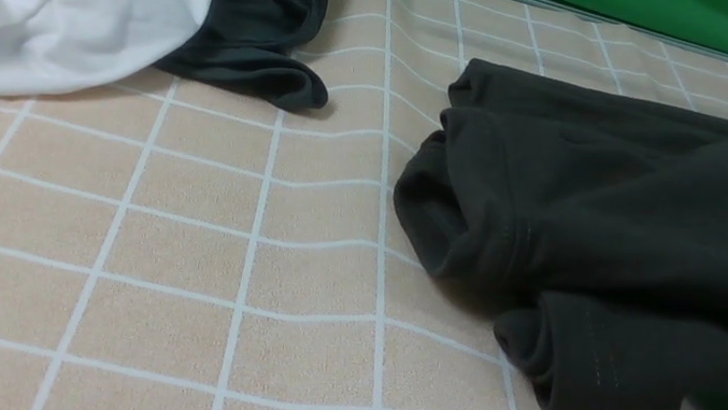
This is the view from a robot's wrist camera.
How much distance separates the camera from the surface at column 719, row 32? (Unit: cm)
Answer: 65.6 cm
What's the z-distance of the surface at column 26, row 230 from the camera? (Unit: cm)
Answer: 32.6 cm
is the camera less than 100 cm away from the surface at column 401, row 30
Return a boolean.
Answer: true
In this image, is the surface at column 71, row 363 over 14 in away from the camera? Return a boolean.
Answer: false
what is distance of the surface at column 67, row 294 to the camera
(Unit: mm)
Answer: 307 mm
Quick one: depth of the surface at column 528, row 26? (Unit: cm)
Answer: 59.8 cm
